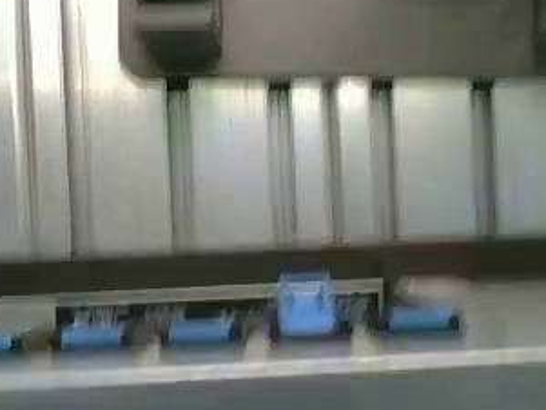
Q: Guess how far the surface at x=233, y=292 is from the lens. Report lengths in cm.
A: 26.3 cm
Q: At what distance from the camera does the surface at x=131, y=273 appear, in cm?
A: 26.6 cm
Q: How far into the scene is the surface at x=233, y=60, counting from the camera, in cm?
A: 28.3 cm
